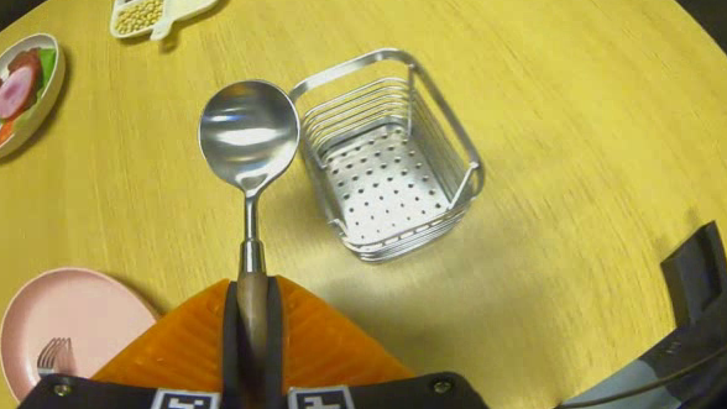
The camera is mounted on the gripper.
Along the camera's viewing axis, the spoon at [247, 142] is 6.1 inches out.
Point [388, 29] and the pink plate at [73, 320] differ in depth, and the closer of them is the pink plate at [73, 320].
In the real scene, the counter at [569, 73] and point [114, 101] are separated by 16.7 inches, point to point.
distance from the pink plate at [73, 320] to point [241, 226] is roughly 6.8 inches
The z-distance from the camera to the counter at [569, 73] is 11.1 inches.
